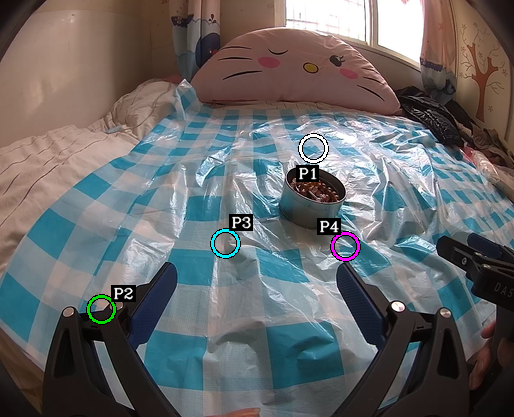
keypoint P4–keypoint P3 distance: 15.8 centimetres
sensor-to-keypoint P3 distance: 24.6 centimetres
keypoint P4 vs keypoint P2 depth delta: 12.1 centimetres
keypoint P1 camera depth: 48.0 centimetres
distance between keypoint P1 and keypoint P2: 52.3 centimetres
